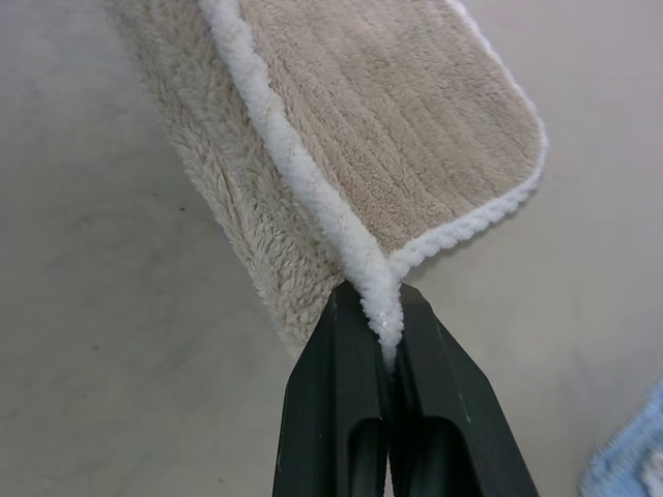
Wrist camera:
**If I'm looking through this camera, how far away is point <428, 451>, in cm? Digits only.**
6.0

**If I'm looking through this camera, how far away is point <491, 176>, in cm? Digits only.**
14.9

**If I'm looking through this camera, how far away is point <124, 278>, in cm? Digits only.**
12.8

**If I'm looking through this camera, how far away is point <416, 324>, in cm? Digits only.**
7.1

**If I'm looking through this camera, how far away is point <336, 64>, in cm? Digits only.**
13.1

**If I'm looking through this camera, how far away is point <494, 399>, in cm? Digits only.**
6.3

